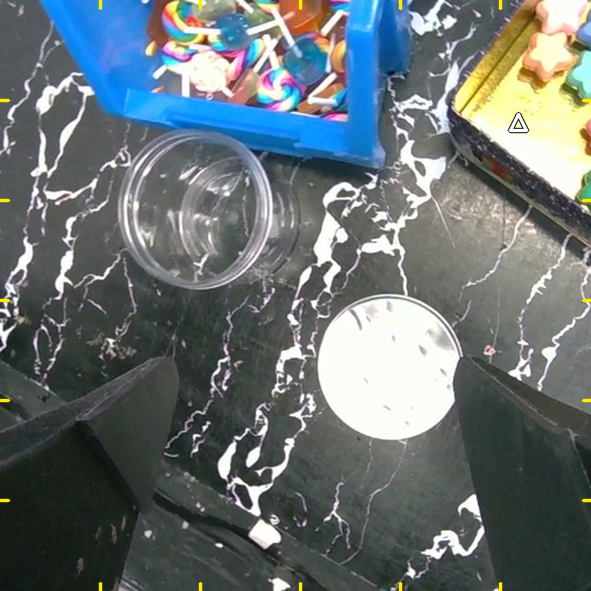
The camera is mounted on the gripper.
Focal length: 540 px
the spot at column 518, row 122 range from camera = 28.8cm.
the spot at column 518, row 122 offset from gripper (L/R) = Right: 11.1cm.
